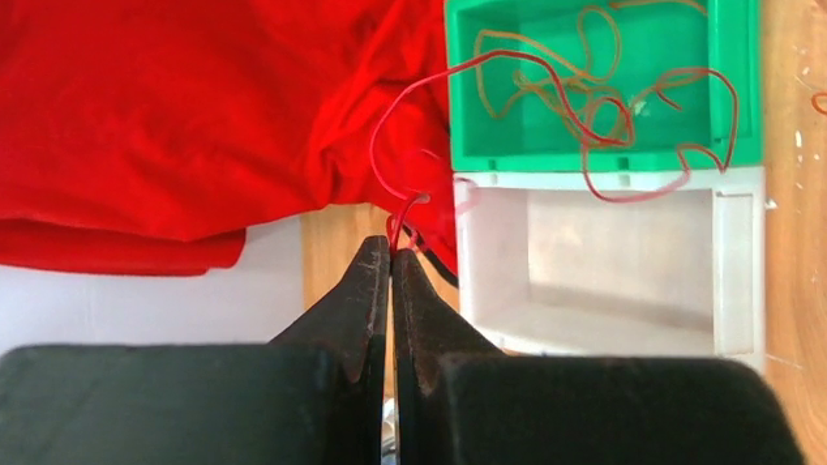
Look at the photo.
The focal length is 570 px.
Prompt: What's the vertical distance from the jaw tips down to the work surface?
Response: The tips are 11.3 inches up.

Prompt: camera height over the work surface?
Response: The camera is at 15.3 inches.

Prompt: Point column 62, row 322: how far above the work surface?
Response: Its height is 10.3 inches.

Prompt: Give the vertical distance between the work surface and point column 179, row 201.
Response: It's 7.2 inches up.

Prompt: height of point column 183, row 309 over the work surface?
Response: Its height is 5.8 inches.

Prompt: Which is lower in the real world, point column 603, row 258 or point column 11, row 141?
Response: Point column 603, row 258 is lower.

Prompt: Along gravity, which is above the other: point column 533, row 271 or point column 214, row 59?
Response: Point column 214, row 59 is higher.

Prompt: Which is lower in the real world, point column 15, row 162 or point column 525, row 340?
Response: It's point column 525, row 340.

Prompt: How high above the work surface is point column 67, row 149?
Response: It's 10.4 inches up.

